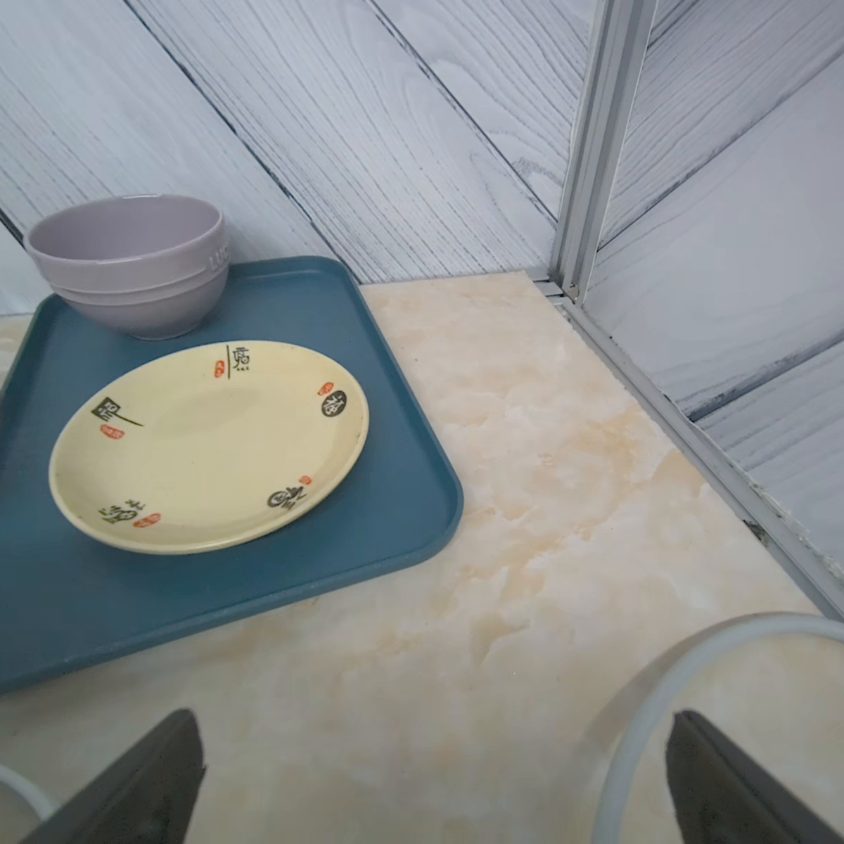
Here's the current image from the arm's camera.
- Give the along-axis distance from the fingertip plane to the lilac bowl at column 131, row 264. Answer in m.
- 0.218 m in the pointing direction.
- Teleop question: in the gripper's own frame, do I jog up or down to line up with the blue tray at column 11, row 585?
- For pointing at the blue tray at column 11, row 585, the required vertical shift in the end effector's frame is down.
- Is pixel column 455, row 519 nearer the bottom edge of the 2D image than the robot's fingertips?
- No.
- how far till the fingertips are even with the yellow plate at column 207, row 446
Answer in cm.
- 15.3 cm more.
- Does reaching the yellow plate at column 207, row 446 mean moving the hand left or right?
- That's left.
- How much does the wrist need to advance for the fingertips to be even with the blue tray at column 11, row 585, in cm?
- Around 8.5 cm to go.
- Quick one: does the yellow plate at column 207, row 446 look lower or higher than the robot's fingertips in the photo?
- In the photo, the yellow plate at column 207, row 446 appears higher than the robot's fingertips.
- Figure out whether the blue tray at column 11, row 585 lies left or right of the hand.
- That's left.
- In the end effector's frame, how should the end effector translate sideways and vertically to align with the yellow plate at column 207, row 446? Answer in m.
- Move the gripper 0.121 m to the left and 0.025 m down.
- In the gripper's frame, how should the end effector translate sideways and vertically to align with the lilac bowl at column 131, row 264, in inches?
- The sideways and vertical offset from the gripper's axis to the lilac bowl at column 131, row 264 is 7.0 in to the left and 2.0 in up.
